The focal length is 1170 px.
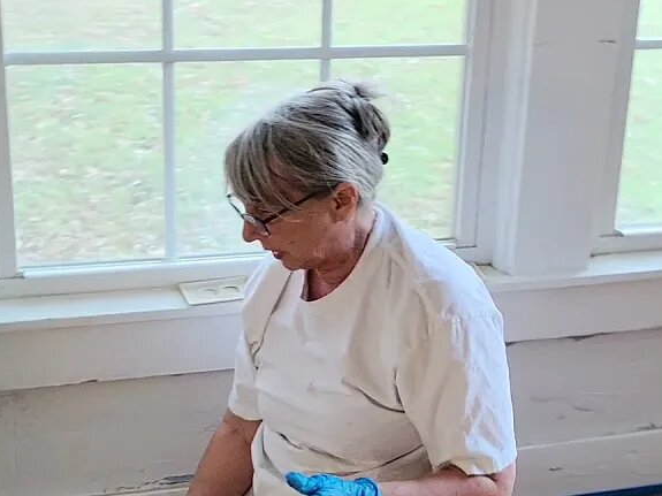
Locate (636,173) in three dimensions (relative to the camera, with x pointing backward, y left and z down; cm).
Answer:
(-245, -64, -16)

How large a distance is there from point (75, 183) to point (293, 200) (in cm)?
64

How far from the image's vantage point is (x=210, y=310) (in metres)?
2.15

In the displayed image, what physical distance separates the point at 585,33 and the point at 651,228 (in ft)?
1.63

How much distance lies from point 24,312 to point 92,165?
11.3 inches

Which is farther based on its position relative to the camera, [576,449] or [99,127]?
[576,449]

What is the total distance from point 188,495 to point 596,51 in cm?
112

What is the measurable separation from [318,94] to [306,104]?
0.10 ft

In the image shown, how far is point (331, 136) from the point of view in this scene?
1.63m

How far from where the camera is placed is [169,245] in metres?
2.21

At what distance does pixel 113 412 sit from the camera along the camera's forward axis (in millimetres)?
2209

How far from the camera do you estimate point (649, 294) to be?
2.44m

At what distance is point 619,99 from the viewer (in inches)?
92.1

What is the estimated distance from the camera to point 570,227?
2.33 m

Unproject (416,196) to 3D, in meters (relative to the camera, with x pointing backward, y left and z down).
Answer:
(-2.35, -0.17, -0.10)

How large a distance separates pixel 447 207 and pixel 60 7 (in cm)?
84

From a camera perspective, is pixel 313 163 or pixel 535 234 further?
pixel 535 234

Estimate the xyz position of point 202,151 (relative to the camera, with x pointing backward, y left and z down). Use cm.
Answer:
(-217, 24, -18)

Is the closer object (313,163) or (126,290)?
(313,163)

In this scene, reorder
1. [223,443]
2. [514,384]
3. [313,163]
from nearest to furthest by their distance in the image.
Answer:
[313,163], [223,443], [514,384]

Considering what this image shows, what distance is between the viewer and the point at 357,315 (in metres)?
1.75

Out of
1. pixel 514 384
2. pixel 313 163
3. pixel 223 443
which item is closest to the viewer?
pixel 313 163

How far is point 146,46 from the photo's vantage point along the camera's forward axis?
209cm
